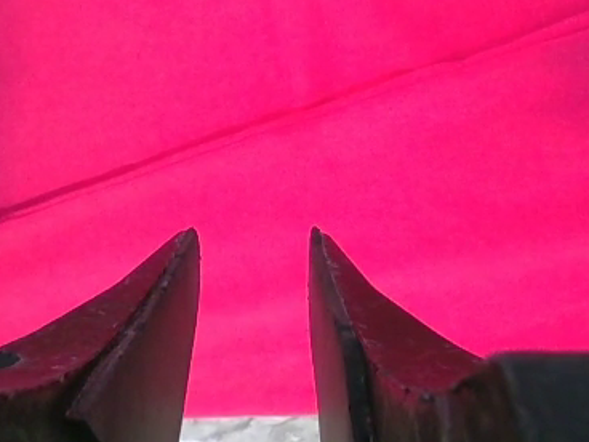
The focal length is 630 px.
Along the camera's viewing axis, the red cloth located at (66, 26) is 0.25 meters out.
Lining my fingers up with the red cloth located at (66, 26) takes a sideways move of 0.08 meters to the left.
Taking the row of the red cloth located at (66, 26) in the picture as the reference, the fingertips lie below it.
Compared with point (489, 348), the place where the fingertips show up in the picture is higher.
